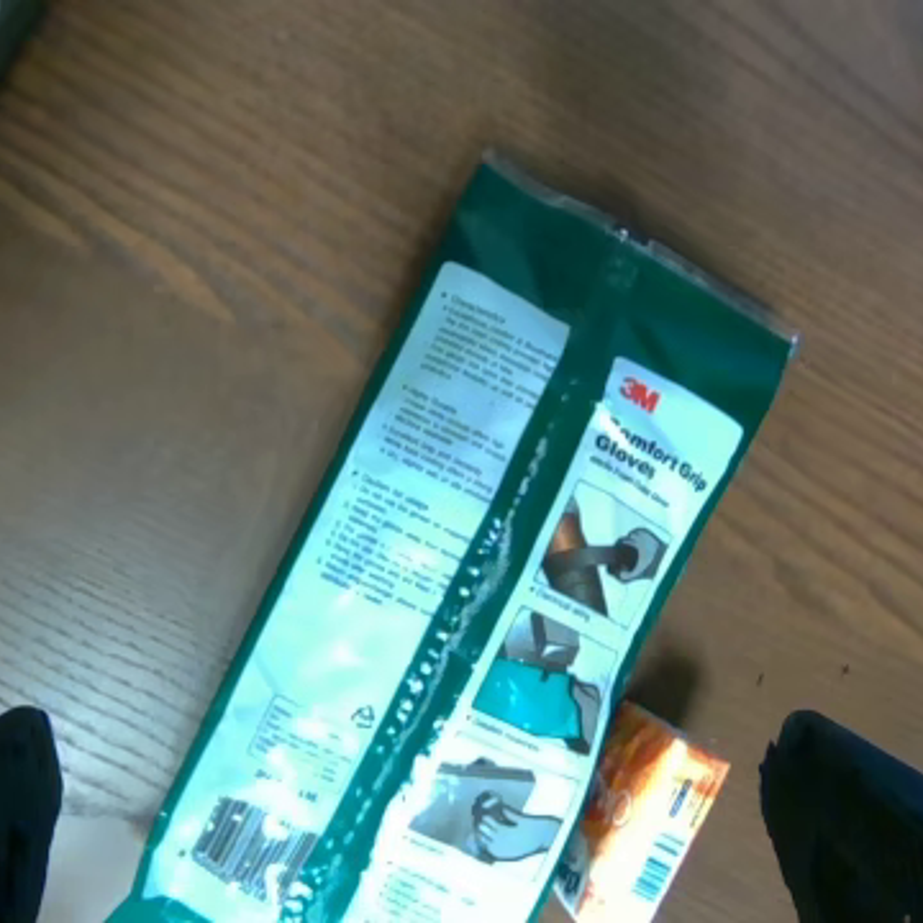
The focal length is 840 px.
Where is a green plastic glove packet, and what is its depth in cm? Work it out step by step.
Pixel: (375, 803)
Edges: (296, 536), (619, 691)
Apparent size = √((619 − 296)² + (691 − 536)²) = 358 px
Actual size ≈ 12.9 cm
Depth = focal length × actual size / apparent size = 840 × 12.9 / 358 = 30.3 cm
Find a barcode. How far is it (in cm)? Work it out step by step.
Pixel: (249, 847)
Edges: (205, 826), (297, 872)
Apparent size = √((297 − 205)² + (872 − 826)²) = 103 px
Actual size ≈ 3.5 cm
Depth = focal length × actual size / apparent size = 840 × 3.5 / 103 = 28.5 cm
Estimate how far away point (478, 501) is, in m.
0.282
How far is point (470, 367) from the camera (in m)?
0.285
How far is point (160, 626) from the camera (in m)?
0.315
